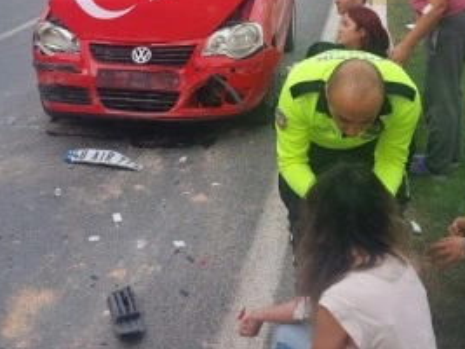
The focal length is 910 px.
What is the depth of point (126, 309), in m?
3.896
